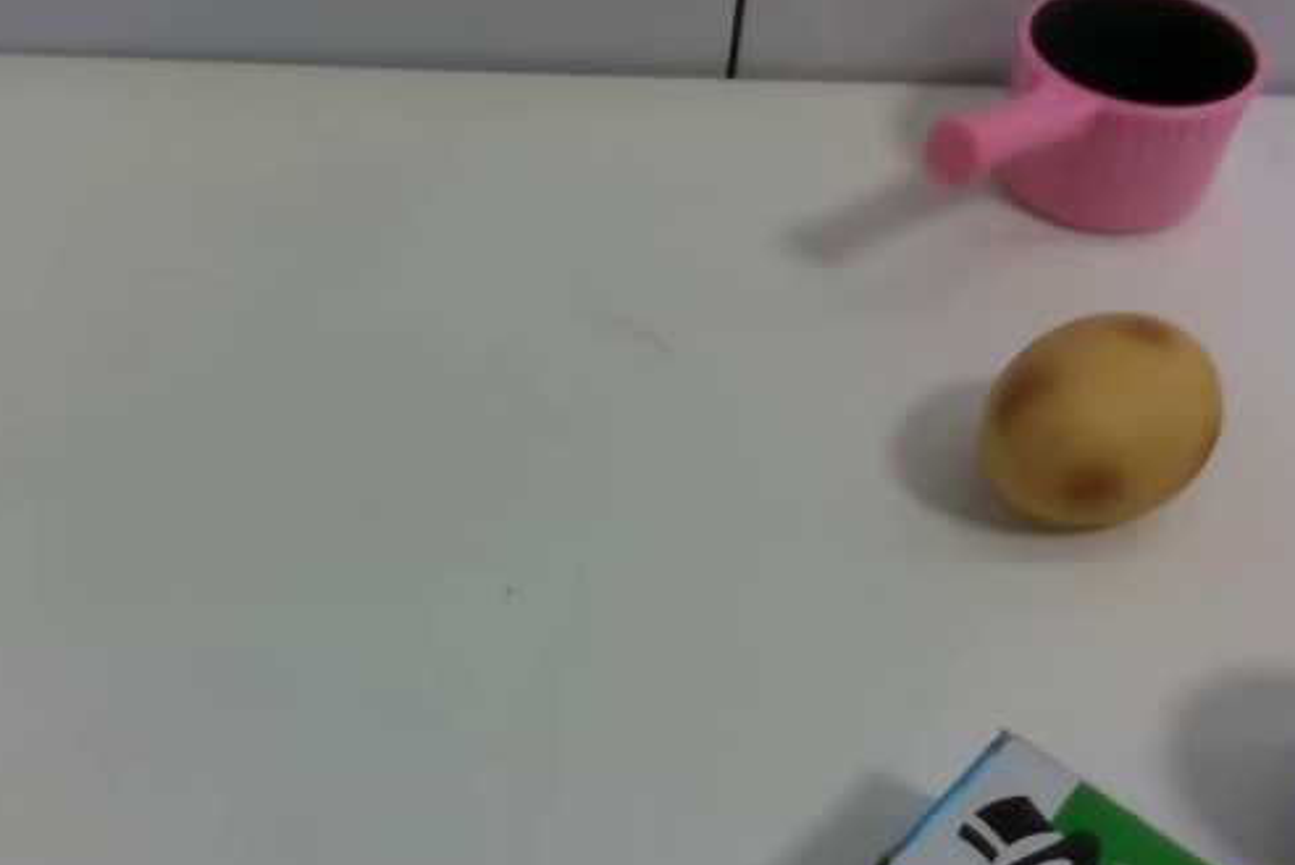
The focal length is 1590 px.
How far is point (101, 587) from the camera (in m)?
0.497
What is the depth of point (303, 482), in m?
0.530
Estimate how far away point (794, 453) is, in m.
0.543
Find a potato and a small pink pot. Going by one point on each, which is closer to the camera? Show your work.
Potato: pixel (1101, 421), depth ≈ 47.4 cm
Small pink pot: pixel (1136, 80), depth ≈ 64.3 cm
Depths: 47.4 < 64.3
Answer: potato
